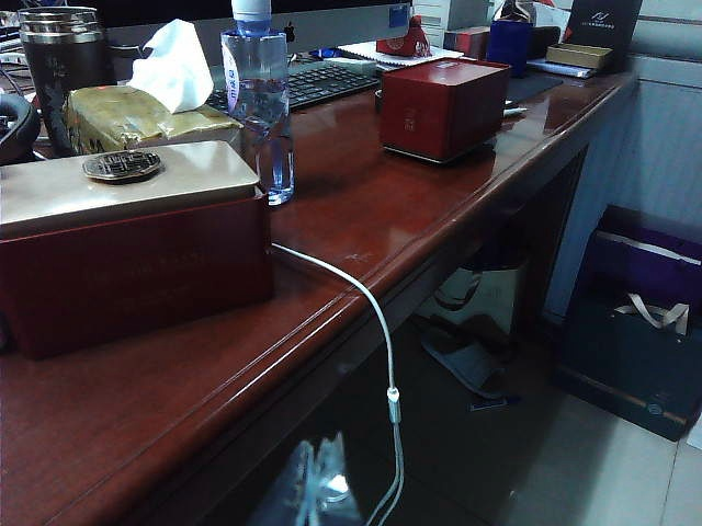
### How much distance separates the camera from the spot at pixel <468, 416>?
49 in from the camera.

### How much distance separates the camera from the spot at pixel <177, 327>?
13 in from the camera.

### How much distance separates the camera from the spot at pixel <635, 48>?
45 in from the camera.

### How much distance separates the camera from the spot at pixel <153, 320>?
13 in from the camera.

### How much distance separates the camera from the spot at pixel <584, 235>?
54 in from the camera.

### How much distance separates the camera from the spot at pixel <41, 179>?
12 in from the camera.

